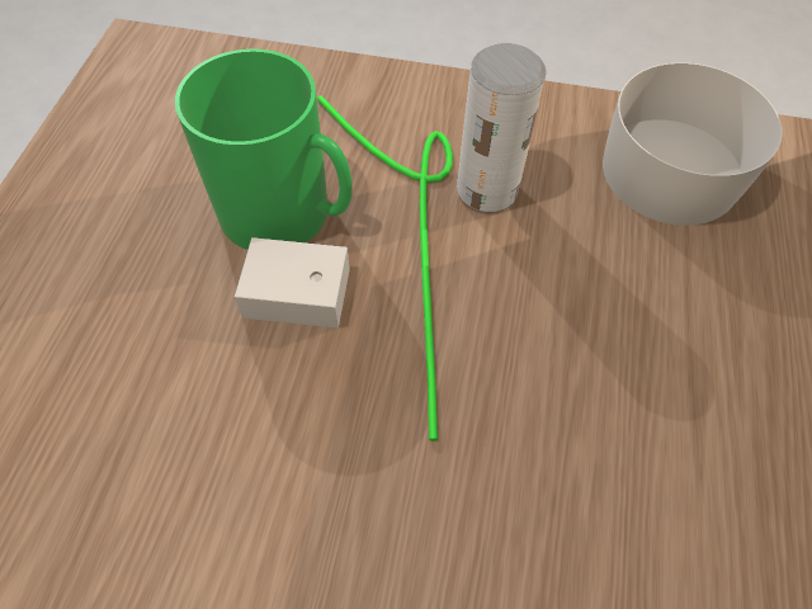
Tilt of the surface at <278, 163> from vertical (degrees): 1
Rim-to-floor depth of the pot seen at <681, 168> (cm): 6.0
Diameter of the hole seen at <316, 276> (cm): 0.9
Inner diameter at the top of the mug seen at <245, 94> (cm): 9.1
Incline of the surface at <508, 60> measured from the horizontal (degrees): 0
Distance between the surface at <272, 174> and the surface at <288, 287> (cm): 8.2
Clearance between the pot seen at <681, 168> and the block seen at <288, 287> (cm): 23.8
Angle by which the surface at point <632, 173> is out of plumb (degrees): 4
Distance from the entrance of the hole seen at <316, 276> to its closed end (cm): 0.4
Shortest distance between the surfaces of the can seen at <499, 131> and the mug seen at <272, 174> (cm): 9.6
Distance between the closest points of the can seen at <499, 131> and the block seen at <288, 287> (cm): 11.7
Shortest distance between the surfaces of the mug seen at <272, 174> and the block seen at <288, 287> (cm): 0.7
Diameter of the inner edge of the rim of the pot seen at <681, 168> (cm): 12.8
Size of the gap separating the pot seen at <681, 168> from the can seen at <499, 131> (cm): 7.6
